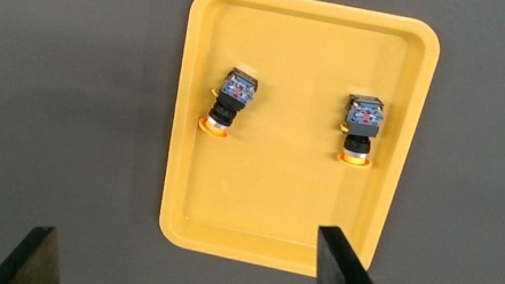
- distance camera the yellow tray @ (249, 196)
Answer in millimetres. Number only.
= 565
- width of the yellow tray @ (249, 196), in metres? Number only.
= 0.267
